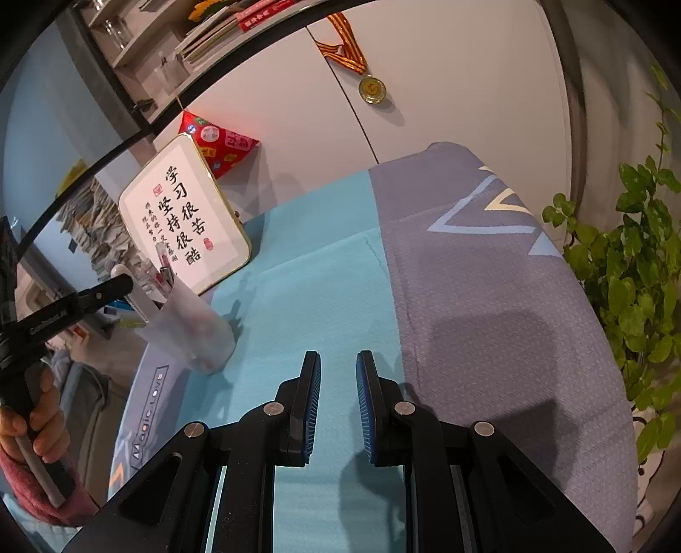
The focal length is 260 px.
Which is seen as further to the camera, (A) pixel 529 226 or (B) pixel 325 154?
(B) pixel 325 154

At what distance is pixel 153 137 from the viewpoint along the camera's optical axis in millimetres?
522

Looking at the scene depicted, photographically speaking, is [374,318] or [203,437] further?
[374,318]

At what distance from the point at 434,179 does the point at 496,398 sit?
0.900ft

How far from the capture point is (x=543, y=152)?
1.446ft

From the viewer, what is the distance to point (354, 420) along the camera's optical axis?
0.537 feet

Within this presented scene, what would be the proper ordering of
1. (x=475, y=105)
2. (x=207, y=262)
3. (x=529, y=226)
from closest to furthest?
1. (x=529, y=226)
2. (x=207, y=262)
3. (x=475, y=105)

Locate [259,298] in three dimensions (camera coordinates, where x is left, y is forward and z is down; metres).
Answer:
(0.094, 0.303, 0.010)

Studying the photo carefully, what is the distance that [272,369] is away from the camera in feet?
0.740

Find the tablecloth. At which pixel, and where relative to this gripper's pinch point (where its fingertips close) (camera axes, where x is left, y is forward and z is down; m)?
(490,298), offset (-0.113, 0.045, -0.031)

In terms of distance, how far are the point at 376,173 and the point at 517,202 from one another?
22.8 centimetres

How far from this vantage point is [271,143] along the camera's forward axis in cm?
54.1

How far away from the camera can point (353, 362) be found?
0.642 ft

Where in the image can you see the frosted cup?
[194, 330]

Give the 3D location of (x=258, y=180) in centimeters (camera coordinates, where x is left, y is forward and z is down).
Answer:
(20.9, 62.0, -28.7)

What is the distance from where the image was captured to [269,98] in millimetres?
451

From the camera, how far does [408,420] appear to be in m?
0.071

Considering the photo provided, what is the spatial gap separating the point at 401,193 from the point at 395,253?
0.365 ft

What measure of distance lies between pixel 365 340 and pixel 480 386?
0.096 metres

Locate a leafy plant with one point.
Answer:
(630,272)
